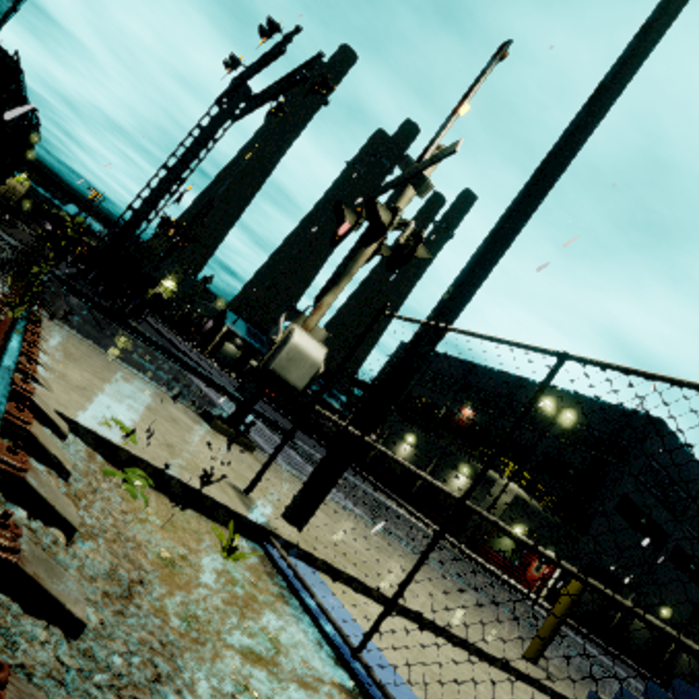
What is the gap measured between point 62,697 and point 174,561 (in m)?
1.81

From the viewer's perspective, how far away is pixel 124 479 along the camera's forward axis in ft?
13.1

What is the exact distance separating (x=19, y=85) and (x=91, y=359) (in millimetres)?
22809

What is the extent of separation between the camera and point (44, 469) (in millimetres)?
3344

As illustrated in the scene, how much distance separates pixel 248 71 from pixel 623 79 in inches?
725

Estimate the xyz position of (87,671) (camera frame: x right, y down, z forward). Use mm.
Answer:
(-708, 900, 1892)

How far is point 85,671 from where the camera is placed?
188 cm

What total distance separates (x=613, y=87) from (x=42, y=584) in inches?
250

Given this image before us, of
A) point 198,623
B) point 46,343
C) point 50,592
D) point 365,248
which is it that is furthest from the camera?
point 365,248

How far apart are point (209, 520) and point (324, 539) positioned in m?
1.72

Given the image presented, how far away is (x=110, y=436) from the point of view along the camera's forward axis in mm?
4626

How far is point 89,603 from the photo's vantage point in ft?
7.55

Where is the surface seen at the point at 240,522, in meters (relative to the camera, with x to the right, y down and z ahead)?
(-0.75, 1.27, 4.88)

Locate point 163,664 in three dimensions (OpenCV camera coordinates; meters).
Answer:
(-0.61, 1.07, 2.25)

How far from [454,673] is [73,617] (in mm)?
3547

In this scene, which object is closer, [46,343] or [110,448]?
[110,448]

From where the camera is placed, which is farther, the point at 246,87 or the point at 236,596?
the point at 246,87

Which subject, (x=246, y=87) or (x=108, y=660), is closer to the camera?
(x=108, y=660)

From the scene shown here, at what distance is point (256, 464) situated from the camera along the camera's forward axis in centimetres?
848

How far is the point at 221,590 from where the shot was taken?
345 centimetres

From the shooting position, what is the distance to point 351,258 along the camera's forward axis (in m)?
9.85

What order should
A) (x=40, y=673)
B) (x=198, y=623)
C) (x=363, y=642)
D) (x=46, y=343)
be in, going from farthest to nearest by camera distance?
(x=46, y=343)
(x=363, y=642)
(x=198, y=623)
(x=40, y=673)

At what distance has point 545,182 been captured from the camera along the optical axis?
6.18 meters
